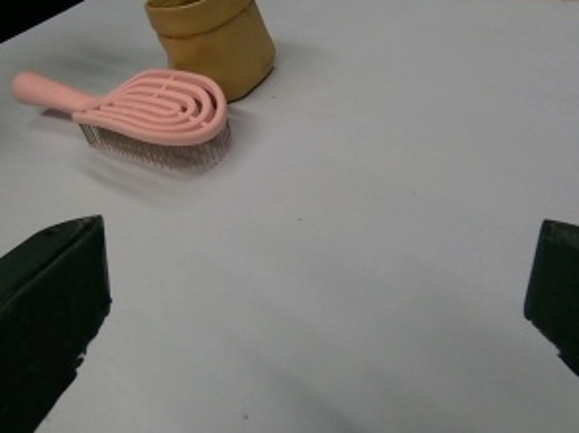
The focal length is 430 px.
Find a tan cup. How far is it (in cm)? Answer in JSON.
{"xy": [213, 36], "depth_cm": 29.1}
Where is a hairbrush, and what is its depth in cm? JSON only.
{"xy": [156, 123], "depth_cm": 27.0}
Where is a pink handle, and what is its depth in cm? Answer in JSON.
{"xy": [38, 91], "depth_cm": 35.0}
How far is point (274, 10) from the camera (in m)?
0.44
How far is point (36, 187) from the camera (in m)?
0.30
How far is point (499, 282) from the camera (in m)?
0.18
